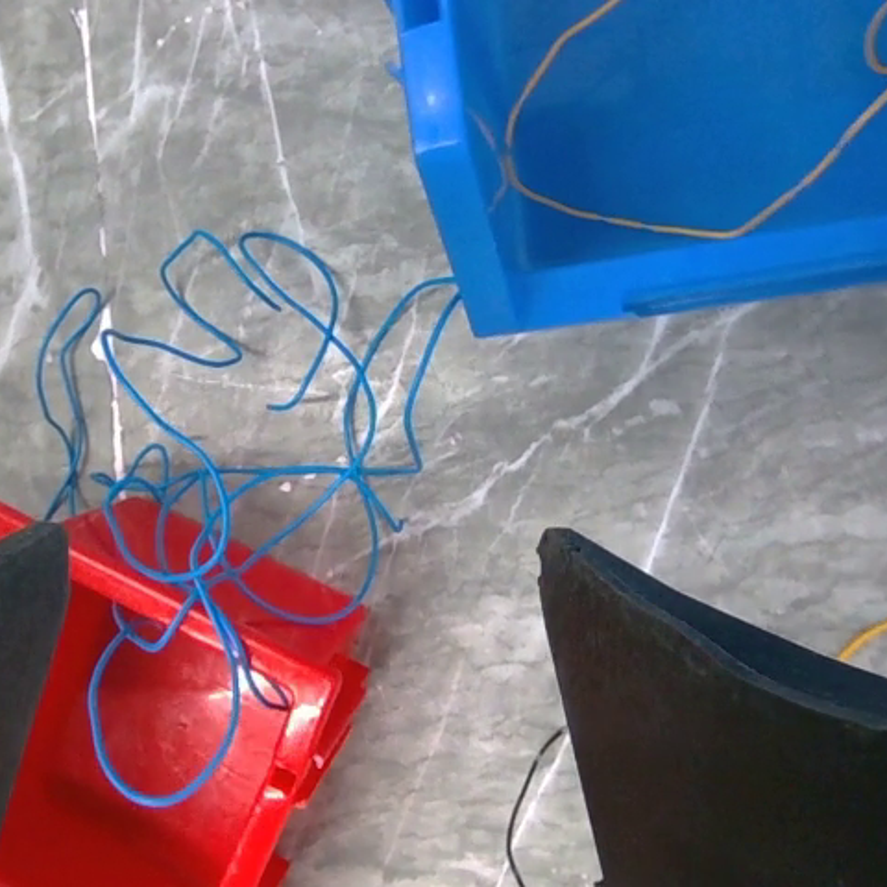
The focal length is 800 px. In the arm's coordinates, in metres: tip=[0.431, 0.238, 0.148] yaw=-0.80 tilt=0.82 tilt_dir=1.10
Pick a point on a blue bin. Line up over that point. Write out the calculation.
Blue bin: pixel (699, 97)
Spot straight below the gripper: (445, 454)
Error right in the image ≈ 0.076 m
Error up in the image ≈ 0.110 m
Image right, in the arm's axes = (cos(yaw), sin(yaw)) = (cos(-0.80), sin(-0.80)) = (0.697, -0.717)
Image up, in the arm's axes = (-sin(yaw), cos(yaw)) = (0.717, 0.697)
Move = error right · image right + error up · image up = 0.076 · (0.697, -0.717) + 0.110 · (0.717, 0.697) = (0.132, 0.022) m
Target = tip + move = (0.431, 0.238) + (0.132, 0.022) = (0.563, 0.260) m
Distance to move = √(0.132² + 0.022²) = 0.134 m
Already lined up (within 0.02 m)? 0.134 ≥ 0.02, so no
